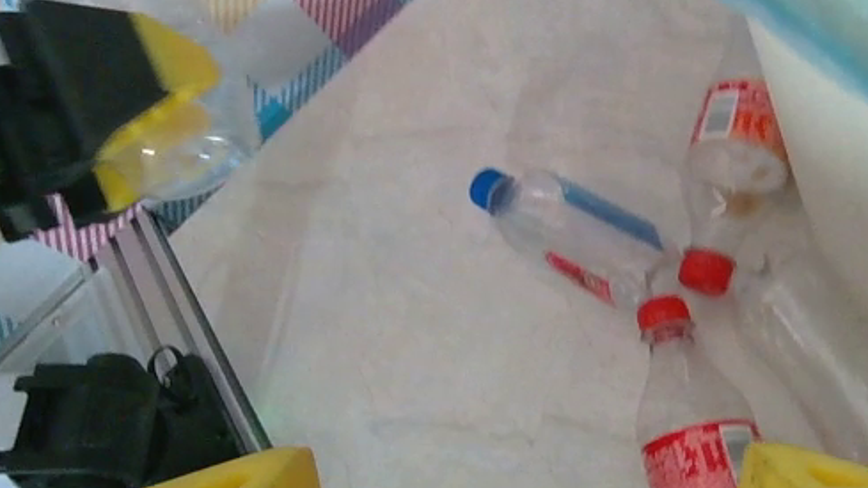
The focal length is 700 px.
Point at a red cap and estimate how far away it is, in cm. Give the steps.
Pixel: (707, 270)
Opposite edges: (682, 263), (729, 278)
Apparent size = √((729 - 682)² + (278 - 263)²) = 49 px
Actual size ≈ 2.8 cm
Distance = focal length · actual size / apparent size = 700 · 2.8 / 49 = 40.0 cm
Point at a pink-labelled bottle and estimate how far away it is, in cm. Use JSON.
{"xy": [694, 419], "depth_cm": 34.9}
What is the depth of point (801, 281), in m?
0.376
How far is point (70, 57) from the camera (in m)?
0.251
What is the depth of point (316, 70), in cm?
76.1
